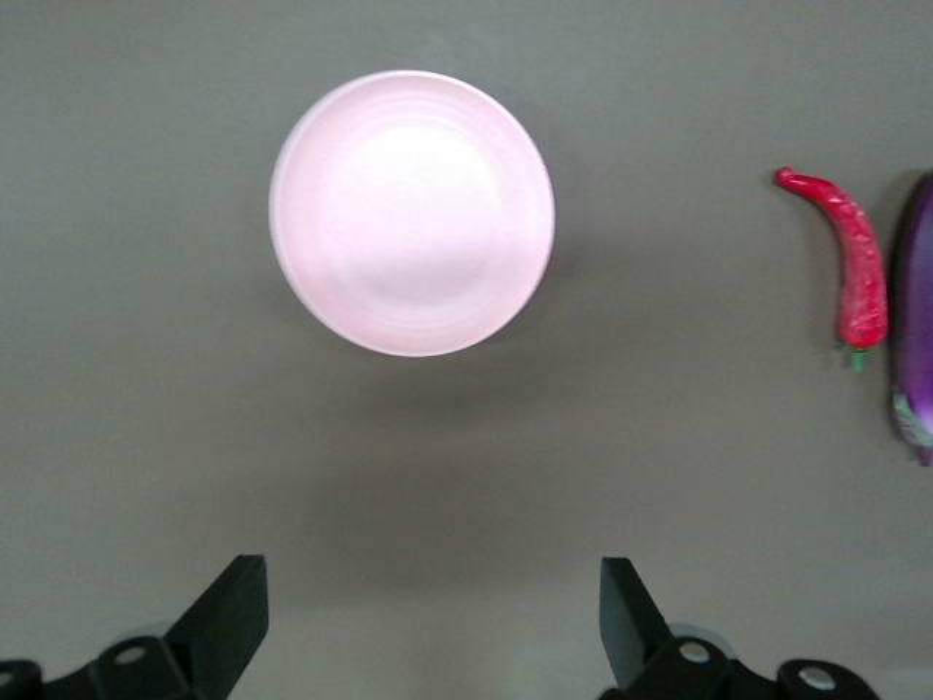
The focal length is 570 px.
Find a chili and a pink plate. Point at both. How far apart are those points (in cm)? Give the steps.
Chili: at (849, 261), depth ≈ 43.0 cm
Pink plate: at (411, 215), depth ≈ 41.2 cm
Difference across the image ≈ 33.5 cm
Depth difference = 43.0 − 41.2 = 1.8 cm
Total distance = √(difference across the image² + depth difference²) = √(33.5² + 1.8²) = 33.5 cm
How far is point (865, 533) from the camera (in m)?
0.519
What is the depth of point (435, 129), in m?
0.393
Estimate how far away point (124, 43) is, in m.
0.379
